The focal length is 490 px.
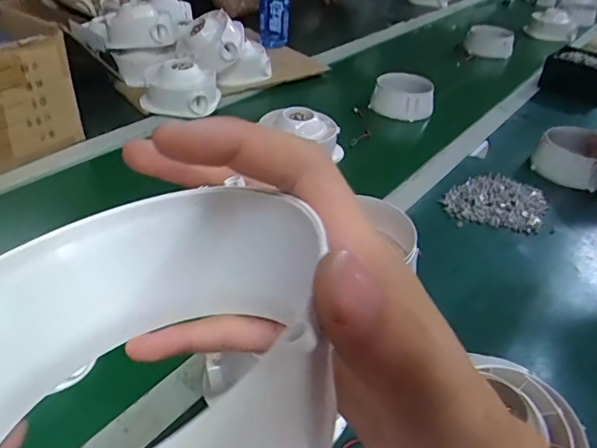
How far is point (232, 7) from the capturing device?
130.6 centimetres

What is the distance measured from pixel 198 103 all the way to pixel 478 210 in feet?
1.658

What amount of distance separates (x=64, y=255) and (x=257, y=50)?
87.2 centimetres

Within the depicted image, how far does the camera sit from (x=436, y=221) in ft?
2.227

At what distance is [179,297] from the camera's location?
0.626 ft

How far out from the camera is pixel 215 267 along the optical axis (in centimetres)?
18.9

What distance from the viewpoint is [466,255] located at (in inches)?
25.16

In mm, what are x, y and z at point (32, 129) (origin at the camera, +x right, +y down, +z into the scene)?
(-381, -136, 701)

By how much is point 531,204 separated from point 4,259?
0.702 metres

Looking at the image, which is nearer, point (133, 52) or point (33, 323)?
point (33, 323)

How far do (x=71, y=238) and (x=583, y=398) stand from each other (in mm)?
494

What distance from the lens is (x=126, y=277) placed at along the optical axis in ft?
0.605

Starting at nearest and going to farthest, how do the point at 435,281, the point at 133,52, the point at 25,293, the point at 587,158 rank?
the point at 25,293
the point at 435,281
the point at 587,158
the point at 133,52

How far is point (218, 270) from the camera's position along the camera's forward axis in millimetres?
190

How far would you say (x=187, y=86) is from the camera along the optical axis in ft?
2.864

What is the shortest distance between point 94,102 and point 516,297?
86.9 centimetres

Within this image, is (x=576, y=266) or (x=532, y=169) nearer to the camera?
(x=576, y=266)

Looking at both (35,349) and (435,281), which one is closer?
(35,349)

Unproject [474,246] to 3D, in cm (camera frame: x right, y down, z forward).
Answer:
(23.6, 3.0, 65.6)

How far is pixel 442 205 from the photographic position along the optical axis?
71.3cm

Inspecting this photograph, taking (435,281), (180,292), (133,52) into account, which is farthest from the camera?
(133,52)

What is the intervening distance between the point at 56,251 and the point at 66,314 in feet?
0.077

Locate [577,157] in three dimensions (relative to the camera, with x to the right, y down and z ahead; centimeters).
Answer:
(41.9, -9.9, 73.3)
